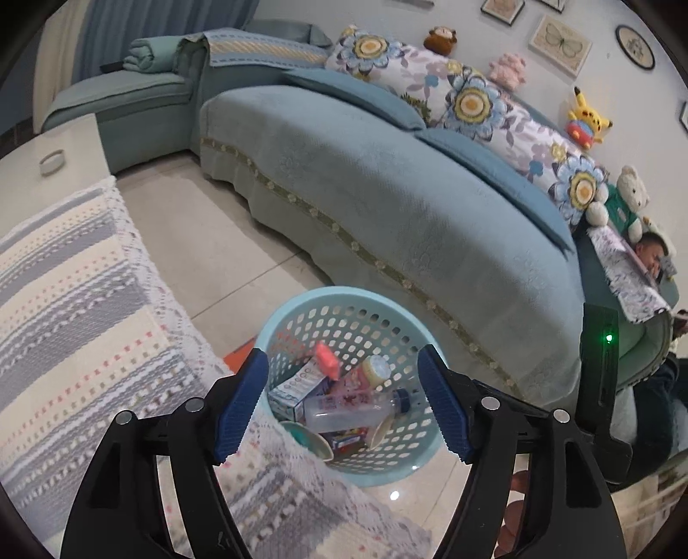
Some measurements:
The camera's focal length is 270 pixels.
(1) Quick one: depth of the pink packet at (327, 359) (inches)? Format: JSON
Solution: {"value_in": 16.7}
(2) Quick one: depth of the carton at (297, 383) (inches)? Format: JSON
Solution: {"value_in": 15.9}
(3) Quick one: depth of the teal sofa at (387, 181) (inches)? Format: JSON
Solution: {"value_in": 22.0}
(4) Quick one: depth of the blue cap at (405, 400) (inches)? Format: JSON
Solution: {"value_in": 14.8}
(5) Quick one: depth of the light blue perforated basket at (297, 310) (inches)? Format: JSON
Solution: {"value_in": 13.3}
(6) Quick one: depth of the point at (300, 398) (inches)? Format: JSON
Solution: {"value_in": 14.7}
